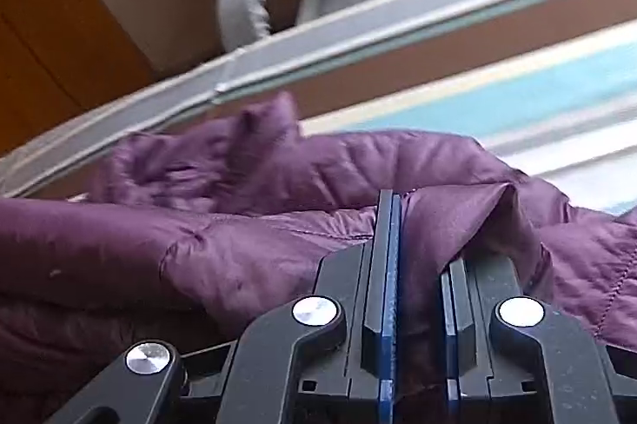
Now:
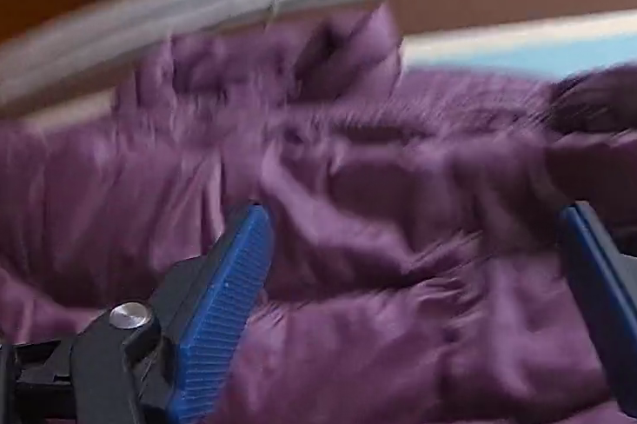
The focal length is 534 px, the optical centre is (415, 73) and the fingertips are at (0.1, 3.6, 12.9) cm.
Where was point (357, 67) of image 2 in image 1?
[269, 141]
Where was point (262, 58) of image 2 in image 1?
[201, 143]
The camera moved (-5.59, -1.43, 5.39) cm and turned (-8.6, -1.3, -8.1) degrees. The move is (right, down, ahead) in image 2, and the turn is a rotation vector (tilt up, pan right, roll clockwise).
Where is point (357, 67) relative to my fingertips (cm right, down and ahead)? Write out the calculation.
Same point in image 1: (269, 141)
Lens distortion: too large to triangulate
Estimated depth ≈ 26.7 cm
Right of the camera = (x − centre x) × depth ÷ focal length = (357 − 415) × 26.7 ÷ 534 = -2.9 cm
Down from the camera = (y − centre y) × depth ÷ focal length = (67 − 73) × 26.7 ÷ 534 = -0.3 cm
From the fingertips = (right, down, depth) − fingertips = (-2.9, -0.3, 26.7) − (0.1, 3.6, 12.9) = (-3.0, -3.9, 13.8) cm
Would the fingertips close on that exact spot? no
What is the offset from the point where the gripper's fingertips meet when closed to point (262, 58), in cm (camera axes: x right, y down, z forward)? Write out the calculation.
Same point in image 1: (201, 143)
Lens distortion: too large to triangulate
Estimated depth ≈ 30.1 cm
Right of the camera ≈ -8.9 cm
Down from the camera ≈ -0.8 cm
From the fingertips = (right, down, depth) − fingertips = (-8.9, -0.8, 30.1) − (0.1, 3.6, 12.9) = (-9.0, -4.4, 17.2) cm
Would the fingertips close on that exact spot? no
